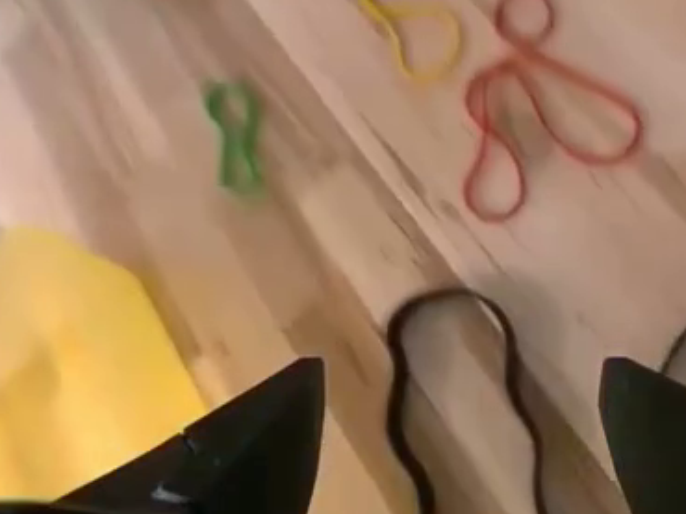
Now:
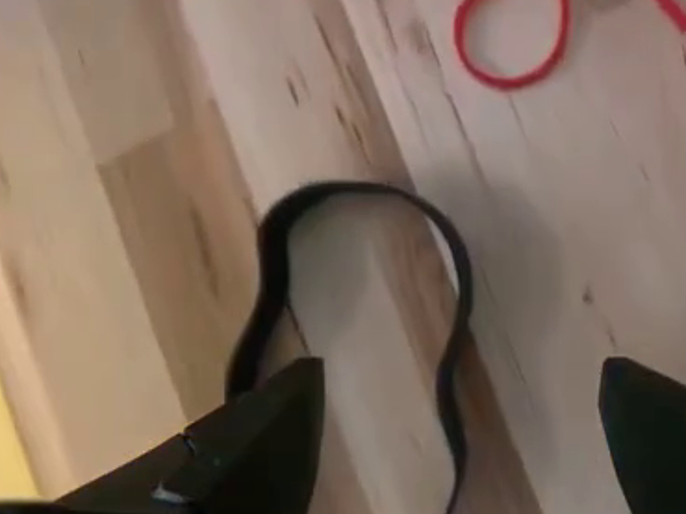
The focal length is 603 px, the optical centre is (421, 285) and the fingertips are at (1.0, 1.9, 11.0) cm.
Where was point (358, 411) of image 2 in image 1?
[468, 425]
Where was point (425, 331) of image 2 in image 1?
[493, 365]
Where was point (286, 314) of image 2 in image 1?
[410, 379]
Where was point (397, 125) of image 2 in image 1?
[449, 258]
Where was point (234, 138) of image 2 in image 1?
[359, 293]
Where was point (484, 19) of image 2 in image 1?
[479, 189]
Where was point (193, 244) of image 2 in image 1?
[348, 361]
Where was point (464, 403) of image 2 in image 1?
[528, 402]
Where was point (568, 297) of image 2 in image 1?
[569, 322]
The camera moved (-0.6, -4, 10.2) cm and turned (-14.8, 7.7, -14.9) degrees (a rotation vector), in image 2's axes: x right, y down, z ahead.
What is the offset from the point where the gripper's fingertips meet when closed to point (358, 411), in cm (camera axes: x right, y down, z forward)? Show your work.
In image 1: (468, 425)
Lens distortion: small
Corrected for the turn = (468, 425) rotated by (14.8, -7.7, 14.9) degrees = (370, 265)
Shift in y = 265 − 411 = -146 px
Pixels from centre = 265 − 285 = -20 px
Depth = (focal length × move down − pixels from centre × move ahead) / shift = (603 × (-4) − (-20) × 10.2) / (-146) = (-2412 − (-204)) / (-146) = -2208 / (-146) = 15.1 cm
Right of the camera = (x − centre x) × depth / focal length = (358 − 421) × 15.1 / 603 = -1.6 cm
Down from the camera = (y − centre y) × depth / focal length = (411 − 285) × 15.1 / 603 = 3.2 cm
From the fingertips = (right, down, depth) − fingertips = (-1.6, 3.2, 15.1) − (1.0, 1.9, 11.0) = (-2.6, 1.3, 4.1) cm
Would closing now pinch that exact spot? no
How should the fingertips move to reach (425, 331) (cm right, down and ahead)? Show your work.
In image 1: (493, 365)
Lens distortion: small
Corrected for the turn = (493, 365) rotated by (14.8, -7.7, 14.9) degrees = (409, 215)
Shift in y = 215 − 331 = -116 px
Pixels from centre = 215 − 285 = -70 px
Depth = (focal length × move down − pixels from centre × move ahead) / shift = (603 × (-4) − (-70) × 10.2) / (-116) = (-2412 − (-714)) / (-116) = -1698 / (-116) = 14.6 cm
Right of the camera = (x − centre x) × depth / focal length = (425 − 421) × 14.6 / 603 = 0.1 cm
Down from the camera = (y − centre y) × depth / focal length = (331 − 285) × 14.6 / 603 = 1.1 cm
From the fingertips = (right, down, depth) − fingertips = (0.1, 1.1, 14.6) − (1.0, 1.9, 11.0) = (-0.9, -0.8, 3.6) cm
Would closing now pinch that exact spot? no
